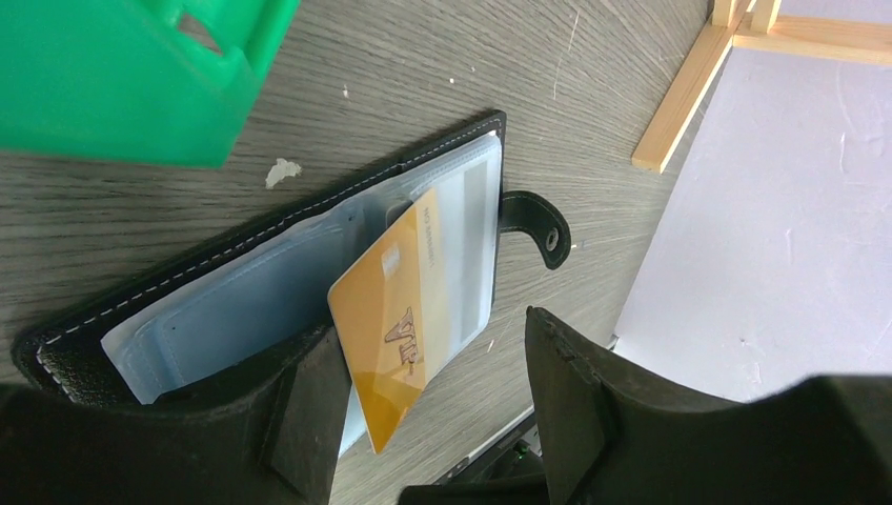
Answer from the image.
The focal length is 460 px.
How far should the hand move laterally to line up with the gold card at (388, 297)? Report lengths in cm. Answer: left: 1.5
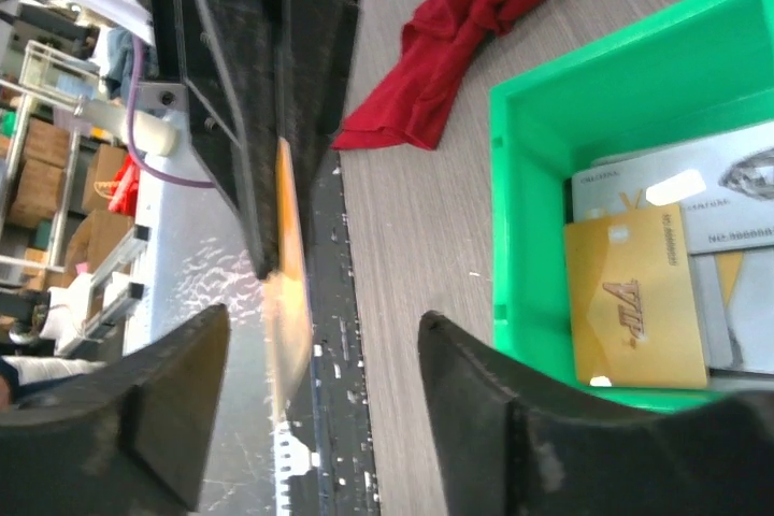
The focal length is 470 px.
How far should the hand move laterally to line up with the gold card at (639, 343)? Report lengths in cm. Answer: right: 14.7
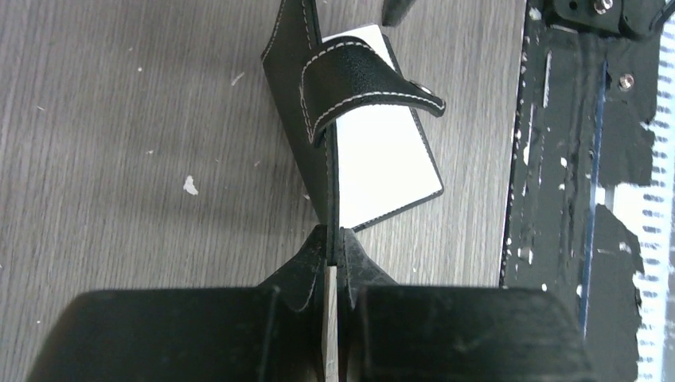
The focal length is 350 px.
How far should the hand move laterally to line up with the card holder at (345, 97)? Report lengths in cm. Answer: right: 0.5
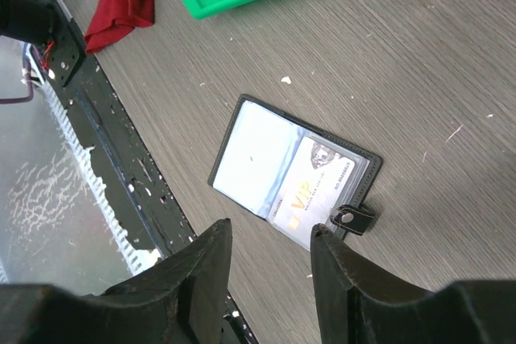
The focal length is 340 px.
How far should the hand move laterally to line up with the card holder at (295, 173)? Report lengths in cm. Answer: right: 2.1
